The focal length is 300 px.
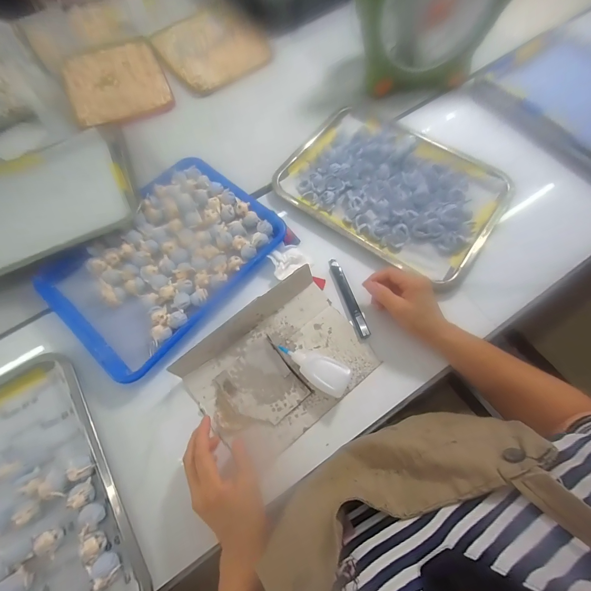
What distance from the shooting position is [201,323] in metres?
0.434

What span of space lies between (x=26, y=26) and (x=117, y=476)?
1028 mm

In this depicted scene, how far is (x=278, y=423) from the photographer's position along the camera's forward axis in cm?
39.2

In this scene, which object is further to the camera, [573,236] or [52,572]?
[573,236]

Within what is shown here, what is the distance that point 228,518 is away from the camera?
334 millimetres

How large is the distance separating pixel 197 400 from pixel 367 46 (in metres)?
0.666

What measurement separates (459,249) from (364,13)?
1.413ft

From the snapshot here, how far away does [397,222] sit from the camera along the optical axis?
0.491 m

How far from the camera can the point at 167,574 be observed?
1.113 feet

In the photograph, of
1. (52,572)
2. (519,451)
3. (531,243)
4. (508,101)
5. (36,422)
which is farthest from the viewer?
(531,243)

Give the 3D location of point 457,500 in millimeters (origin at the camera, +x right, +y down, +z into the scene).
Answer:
(115, 145, 211)

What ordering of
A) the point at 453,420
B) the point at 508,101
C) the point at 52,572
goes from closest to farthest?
the point at 453,420
the point at 52,572
the point at 508,101

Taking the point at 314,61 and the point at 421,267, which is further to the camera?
the point at 314,61

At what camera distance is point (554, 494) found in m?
0.174

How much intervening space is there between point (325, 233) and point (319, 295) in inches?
4.37

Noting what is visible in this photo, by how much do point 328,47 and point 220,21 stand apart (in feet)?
0.912

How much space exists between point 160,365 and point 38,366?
188 mm

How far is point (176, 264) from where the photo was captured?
0.462 meters

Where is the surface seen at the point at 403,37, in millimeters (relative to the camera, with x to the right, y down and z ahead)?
(218, -520, 601)

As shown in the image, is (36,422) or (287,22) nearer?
(36,422)

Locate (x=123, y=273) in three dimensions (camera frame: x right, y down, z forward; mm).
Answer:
(-262, -34, 455)

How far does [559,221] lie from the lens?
62.9 cm

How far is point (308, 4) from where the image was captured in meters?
0.634
